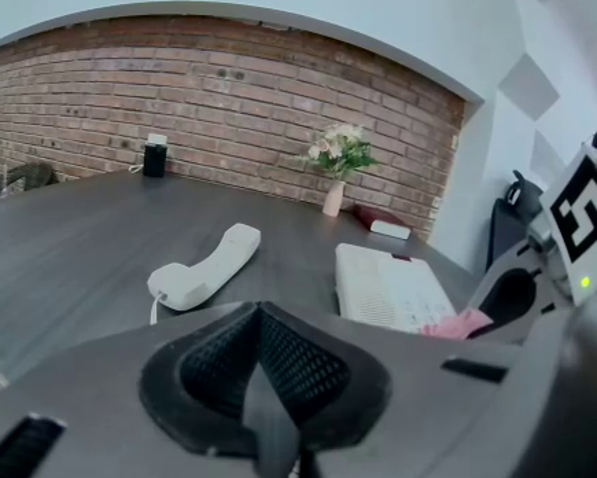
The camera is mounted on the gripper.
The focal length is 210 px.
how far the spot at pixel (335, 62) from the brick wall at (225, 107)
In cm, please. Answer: 48.2 centimetres.
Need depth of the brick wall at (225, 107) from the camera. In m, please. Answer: 0.654 metres.
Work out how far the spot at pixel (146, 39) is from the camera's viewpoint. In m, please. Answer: 0.452 metres.
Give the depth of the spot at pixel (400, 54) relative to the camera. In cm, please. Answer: 57.8 centimetres.
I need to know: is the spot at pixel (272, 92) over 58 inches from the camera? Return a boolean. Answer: False
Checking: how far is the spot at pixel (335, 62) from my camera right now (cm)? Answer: 64.6 centimetres.
